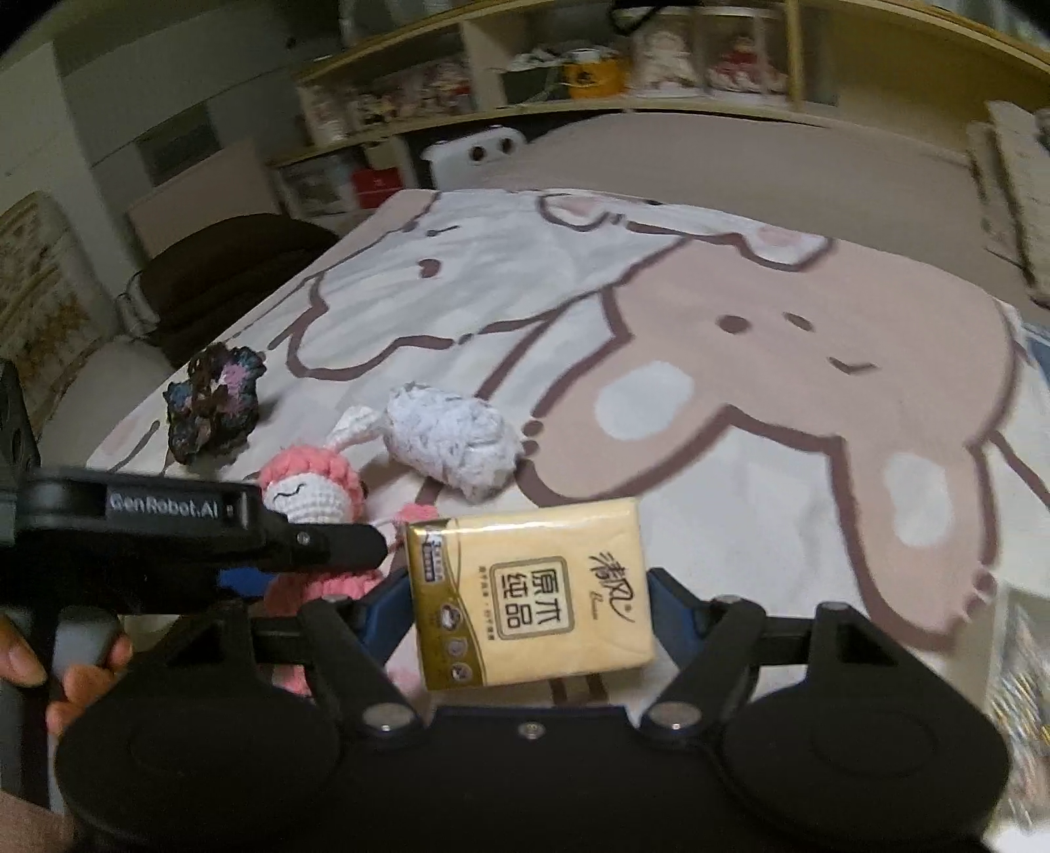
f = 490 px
(1) How much is the width of the gold tissue packet? [centimetres] Digits only.
Solution: 6.1
(2) How far is the gold tissue packet from me, looking through this camera? [centimetres] Digits only.
Solution: 12.1
(3) Not the pixel distance, the real one: how far is the bed cover at pixel [814, 436] from the gold tissue packet at pixel [537, 594]? [centimetres] Digits only.
Solution: 19.0
